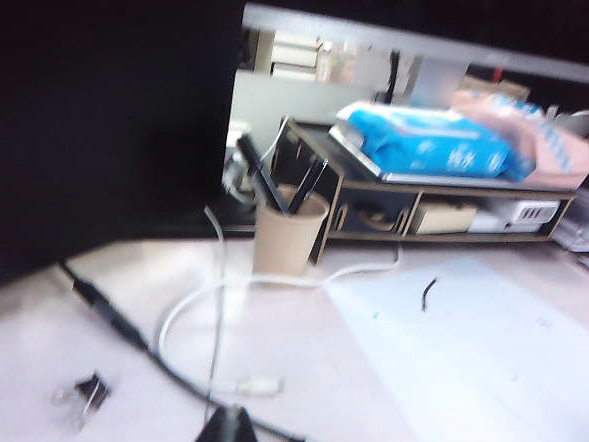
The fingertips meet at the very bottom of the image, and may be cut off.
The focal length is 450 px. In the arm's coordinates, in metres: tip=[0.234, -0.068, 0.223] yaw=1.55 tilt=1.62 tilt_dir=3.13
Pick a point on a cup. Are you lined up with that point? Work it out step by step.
Cup: at (287, 241)
Going straight down, the gripper lands: below the picture
Error right in the picture: about 0.036 m
Error up in the picture: about 0.332 m
Picture right, in the arm's axes = (cos(yaw), sin(yaw)) = (cos(1.55), sin(1.55)) = (0.021, 1.000)
Picture up, in the arm's axes = (-sin(yaw), cos(yaw)) = (-1.000, 0.021)
Move = error right * picture right + error up * picture up = 0.036 * (0.021, 1.000) + 0.332 * (-1.000, 0.021) = (-0.331, 0.043) m
Target = tip + move = (0.234, -0.068) + (-0.331, 0.043) = (-0.097, -0.025) m
Distance to move = sqrt((-0.331)^2 + 0.043^2) = 0.334 m
Lined up (within 0.02 m)? 0.334 >= 0.02, so no
